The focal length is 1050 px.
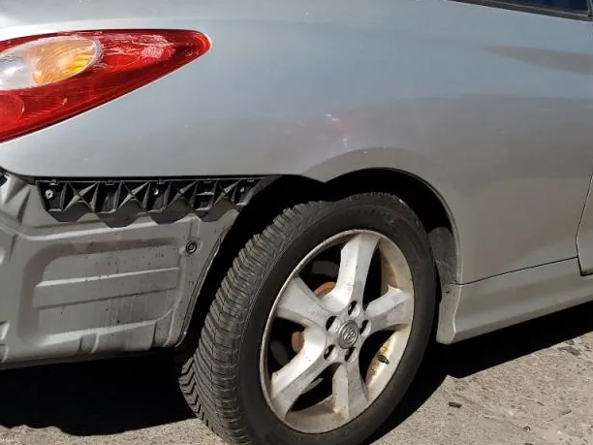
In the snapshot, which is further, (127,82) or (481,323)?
(481,323)

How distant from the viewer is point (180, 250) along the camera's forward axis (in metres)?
2.35

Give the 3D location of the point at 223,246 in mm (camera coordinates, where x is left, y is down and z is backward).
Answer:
(171, 55, -2468)

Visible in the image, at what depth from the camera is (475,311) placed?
3.09 meters

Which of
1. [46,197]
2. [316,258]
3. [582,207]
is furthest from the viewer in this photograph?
[582,207]

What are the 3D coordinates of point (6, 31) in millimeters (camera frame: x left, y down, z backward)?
(597, -392, -2123)

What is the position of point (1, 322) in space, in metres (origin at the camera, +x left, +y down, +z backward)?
(0.61, 0.20, -2.18)

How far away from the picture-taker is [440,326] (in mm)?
3077

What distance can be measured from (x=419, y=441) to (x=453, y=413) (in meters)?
0.23

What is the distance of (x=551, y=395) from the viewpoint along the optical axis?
3459 mm

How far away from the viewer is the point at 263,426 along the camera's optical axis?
106 inches

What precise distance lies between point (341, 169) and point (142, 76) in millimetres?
569

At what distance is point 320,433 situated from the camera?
2.84 meters

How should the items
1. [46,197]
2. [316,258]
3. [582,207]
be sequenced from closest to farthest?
[46,197], [316,258], [582,207]

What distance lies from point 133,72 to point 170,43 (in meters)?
0.12

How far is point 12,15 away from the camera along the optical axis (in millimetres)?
2137

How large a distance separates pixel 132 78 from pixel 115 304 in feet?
1.63

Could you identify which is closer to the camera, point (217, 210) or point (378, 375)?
point (217, 210)

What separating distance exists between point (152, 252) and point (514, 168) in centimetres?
116

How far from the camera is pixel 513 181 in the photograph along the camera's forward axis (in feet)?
9.78

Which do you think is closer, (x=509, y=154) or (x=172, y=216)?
(x=172, y=216)

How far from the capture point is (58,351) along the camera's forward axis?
2276mm

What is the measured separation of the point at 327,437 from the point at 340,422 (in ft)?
0.19
